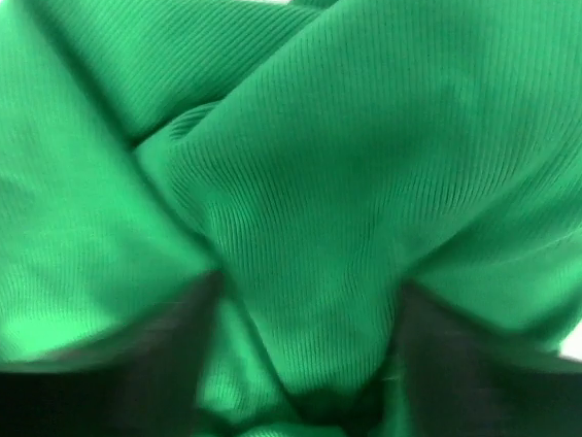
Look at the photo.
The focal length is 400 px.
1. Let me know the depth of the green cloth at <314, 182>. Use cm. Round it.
roughly 11 cm
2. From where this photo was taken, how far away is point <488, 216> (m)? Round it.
roughly 0.11 m
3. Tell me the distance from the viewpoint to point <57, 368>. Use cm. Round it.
roughly 6 cm
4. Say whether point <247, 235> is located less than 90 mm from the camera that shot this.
no
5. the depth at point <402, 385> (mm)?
roughly 134 mm
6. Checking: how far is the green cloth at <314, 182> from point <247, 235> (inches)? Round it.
roughly 1 in
